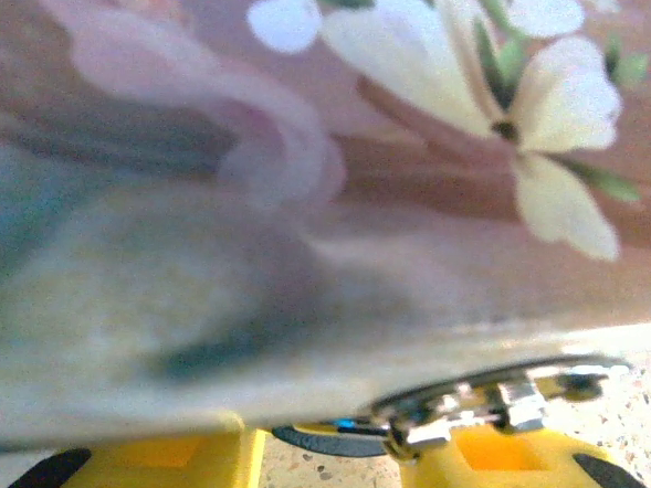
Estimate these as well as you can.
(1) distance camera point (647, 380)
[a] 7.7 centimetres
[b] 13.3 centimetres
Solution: b
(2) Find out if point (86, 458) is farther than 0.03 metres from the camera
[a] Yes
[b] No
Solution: a
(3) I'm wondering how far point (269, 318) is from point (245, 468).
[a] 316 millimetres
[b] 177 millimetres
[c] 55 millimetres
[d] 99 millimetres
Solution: c
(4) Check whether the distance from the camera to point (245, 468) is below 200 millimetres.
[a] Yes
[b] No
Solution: a
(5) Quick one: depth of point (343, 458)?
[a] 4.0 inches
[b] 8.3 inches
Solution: a
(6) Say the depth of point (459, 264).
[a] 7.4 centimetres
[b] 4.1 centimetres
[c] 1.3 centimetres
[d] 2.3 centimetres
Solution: b
